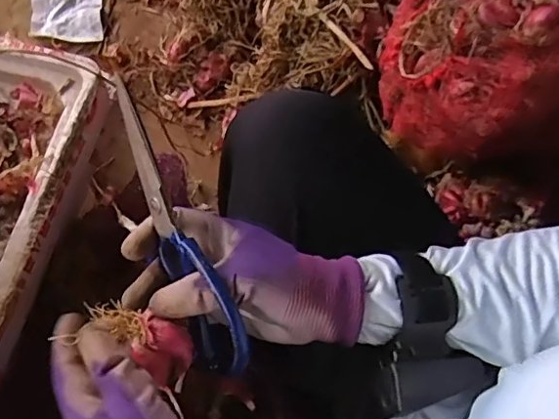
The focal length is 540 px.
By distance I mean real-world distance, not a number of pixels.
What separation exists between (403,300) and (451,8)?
39.8 cm

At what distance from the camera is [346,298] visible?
13.51 inches

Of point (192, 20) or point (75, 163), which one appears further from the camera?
point (192, 20)

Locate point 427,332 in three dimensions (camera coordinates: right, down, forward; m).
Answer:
(0.092, 0.080, 0.366)

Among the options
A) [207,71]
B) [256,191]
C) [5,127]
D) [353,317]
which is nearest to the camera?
[353,317]

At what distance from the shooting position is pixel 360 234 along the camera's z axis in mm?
400

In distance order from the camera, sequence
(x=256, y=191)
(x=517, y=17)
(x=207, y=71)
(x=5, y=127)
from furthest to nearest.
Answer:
(x=207, y=71) > (x=517, y=17) > (x=5, y=127) > (x=256, y=191)

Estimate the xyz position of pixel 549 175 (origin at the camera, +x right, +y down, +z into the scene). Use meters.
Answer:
(0.360, -0.042, 0.825)

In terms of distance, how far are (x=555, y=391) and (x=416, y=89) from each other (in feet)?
1.609

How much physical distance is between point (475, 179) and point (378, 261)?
0.513 metres

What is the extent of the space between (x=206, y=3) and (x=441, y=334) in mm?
702

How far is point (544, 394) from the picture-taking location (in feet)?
0.834

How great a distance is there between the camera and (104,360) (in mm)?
298

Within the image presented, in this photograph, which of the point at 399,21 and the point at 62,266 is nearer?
the point at 62,266

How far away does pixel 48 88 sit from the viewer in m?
0.476

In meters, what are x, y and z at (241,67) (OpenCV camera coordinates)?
(-0.065, -0.226, 0.900)

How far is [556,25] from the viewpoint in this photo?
59.5 cm

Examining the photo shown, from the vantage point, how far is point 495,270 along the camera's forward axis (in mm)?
369

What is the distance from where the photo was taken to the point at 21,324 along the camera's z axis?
394mm

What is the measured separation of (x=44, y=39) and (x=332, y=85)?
50.1cm

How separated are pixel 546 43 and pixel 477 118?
9.0 centimetres

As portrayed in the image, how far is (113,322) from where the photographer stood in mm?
331
